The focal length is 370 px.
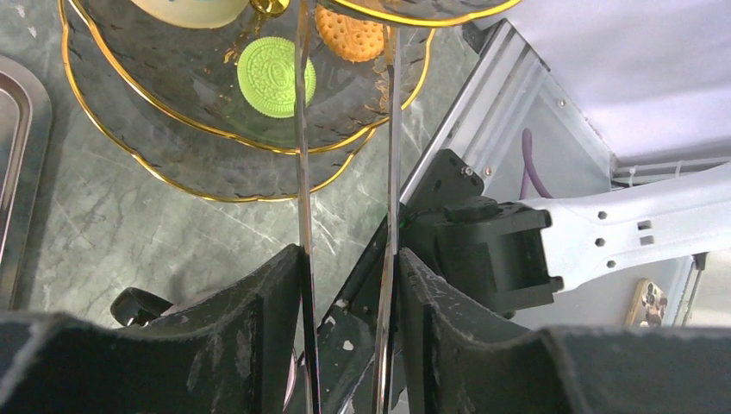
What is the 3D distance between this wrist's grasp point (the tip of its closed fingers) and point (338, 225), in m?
0.205

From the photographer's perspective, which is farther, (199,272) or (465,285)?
(199,272)

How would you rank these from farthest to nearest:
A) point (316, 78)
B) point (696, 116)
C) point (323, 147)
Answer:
point (696, 116), point (316, 78), point (323, 147)

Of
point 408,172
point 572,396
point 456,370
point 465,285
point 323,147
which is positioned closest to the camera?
point 572,396

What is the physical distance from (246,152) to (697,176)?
0.335 meters

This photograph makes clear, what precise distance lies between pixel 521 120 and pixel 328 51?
0.318 m

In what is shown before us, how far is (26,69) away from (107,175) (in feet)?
0.269

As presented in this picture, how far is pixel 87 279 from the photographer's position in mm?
268

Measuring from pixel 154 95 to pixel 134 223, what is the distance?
6.03 inches

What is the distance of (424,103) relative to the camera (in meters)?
0.400

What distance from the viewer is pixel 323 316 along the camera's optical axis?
34.5cm

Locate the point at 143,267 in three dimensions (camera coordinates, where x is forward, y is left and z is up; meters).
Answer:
(0.283, 0.169, -0.045)

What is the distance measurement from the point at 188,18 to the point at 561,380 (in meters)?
0.214

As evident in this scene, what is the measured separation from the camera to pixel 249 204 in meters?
0.318

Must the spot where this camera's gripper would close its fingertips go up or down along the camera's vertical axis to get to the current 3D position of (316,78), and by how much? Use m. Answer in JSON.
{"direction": "up", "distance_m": 0.096}

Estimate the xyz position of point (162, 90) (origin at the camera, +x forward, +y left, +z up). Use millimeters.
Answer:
(173, 94, 56)

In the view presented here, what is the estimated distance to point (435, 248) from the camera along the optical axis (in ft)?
0.974

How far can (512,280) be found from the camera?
0.253 meters

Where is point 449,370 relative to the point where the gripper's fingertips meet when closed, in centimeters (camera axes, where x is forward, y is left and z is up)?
(-8.4, -2.1, -1.1)

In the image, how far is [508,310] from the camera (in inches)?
10.01

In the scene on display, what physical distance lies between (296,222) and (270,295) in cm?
24.0

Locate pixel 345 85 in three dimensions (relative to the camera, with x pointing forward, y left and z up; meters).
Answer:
(0.225, 0.012, 0.075)

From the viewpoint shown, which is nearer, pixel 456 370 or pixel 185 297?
pixel 456 370

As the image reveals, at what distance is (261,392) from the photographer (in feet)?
0.307

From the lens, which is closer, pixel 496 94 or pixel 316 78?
pixel 316 78

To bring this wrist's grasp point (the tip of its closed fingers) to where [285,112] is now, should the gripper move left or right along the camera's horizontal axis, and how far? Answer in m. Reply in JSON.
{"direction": "left", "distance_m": 0.038}

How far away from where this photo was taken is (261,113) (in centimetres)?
20.4
